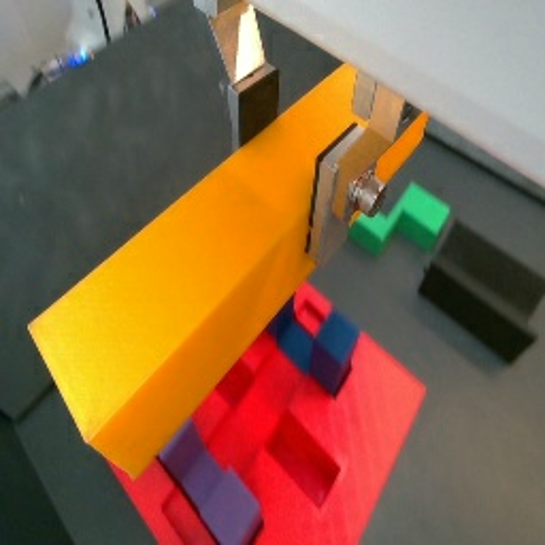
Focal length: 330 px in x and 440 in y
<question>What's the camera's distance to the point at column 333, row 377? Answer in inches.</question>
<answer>The camera is 11.7 in from the point at column 333, row 377.</answer>
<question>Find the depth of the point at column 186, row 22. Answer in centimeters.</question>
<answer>Its depth is about 45.4 cm.</answer>
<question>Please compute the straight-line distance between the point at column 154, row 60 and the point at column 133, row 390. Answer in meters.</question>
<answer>That's roughly 0.420 m.</answer>
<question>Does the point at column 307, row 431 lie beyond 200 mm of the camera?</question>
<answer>Yep.</answer>
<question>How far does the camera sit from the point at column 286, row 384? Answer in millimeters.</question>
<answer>Roughly 335 mm from the viewpoint.</answer>
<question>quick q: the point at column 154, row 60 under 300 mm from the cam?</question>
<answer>Nope.</answer>
